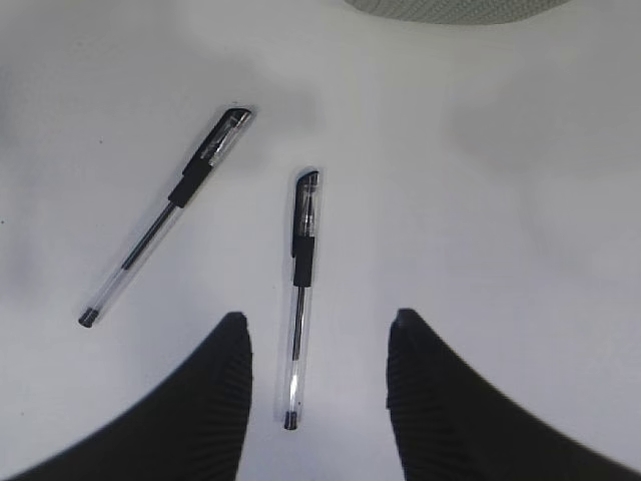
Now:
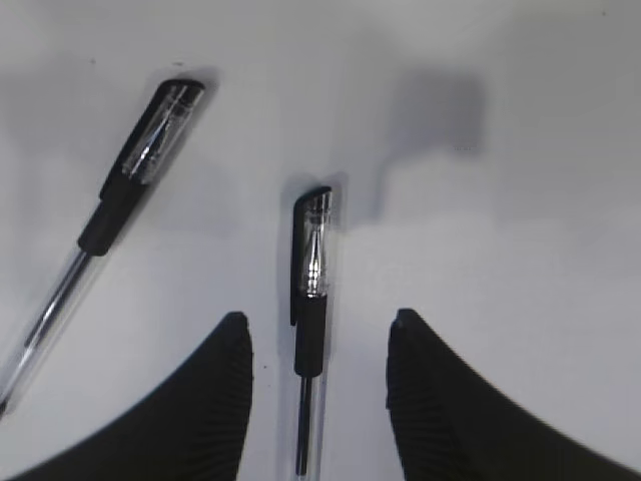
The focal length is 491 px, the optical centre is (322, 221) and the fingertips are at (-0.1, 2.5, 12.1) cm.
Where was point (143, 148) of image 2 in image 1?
[215, 146]
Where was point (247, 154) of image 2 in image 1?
[272, 151]
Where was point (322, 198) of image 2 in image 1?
[313, 178]
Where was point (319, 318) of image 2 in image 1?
[310, 251]
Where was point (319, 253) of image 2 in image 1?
[311, 210]
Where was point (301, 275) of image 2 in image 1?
[300, 223]
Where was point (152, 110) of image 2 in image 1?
[220, 125]
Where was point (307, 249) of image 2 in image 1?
[304, 208]
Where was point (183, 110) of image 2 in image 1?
[239, 126]
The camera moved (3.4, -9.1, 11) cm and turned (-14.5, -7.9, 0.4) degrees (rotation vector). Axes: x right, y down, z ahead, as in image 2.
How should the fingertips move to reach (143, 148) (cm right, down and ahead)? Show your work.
In image 1: (215, 146)
Lens distortion: small
Corrected for the turn = (215, 146) rotated by (14.5, 7.9, -0.4) degrees = (278, 14)
Disparity in x = 278 − 143 = 135 px
Pixels from centre = 278 − 322 = -44 px
Depth = (focal length × move right − pixels from centre × move ahead) / disparity = (491 × 3.4 − (-44) × 11) / 135 = (1669.4 − (-484)) / 135 = 2153.4 / 135 = 16.0 cm
Right of the camera = (x − centre x) × depth / focal length = (143 − 322) × 16.0 / 491 = -5.8 cm
Down from the camera = (y − centre y) × depth / focal length = (148 − 221) × 16.0 / 491 = -2.4 cm
Offset = (right, down, depth) − fingertips = (-5.8, -2.4, 16.0) − (-0.1, 2.5, 12.1) = (-5.7, -4.9, 3.9) cm
Between the fingers? no
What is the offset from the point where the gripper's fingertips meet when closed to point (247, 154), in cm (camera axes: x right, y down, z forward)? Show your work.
In image 1: (272, 151)
Lens distortion: small
Corrected for the turn = (272, 151) rotated by (14.5, 7.9, -0.4) degrees = (338, 17)
Disparity in y = 17 − 154 = -137 px
Pixels from centre = 17 − 221 = -204 px
Depth = (focal length × move down − pixels from centre × move ahead) / disparity = (491 × (-9.1) − (-204) × 11) / (-137) = (-4468.1 − (-2244)) / (-137) = -2224.1 / (-137) = 16.2 cm
Right of the camera = (x − centre x) × depth / focal length = (247 − 322) × 16.2 / 491 = -2.5 cm
Down from the camera = (y − centre y) × depth / focal length = (154 − 221) × 16.2 / 491 = -2.2 cm
Offset = (right, down, depth) − fingertips = (-2.5, -2.2, 16.2) − (-0.1, 2.5, 12.1) = (-2.4, -4.7, 4.1) cm
Between the fingers? no
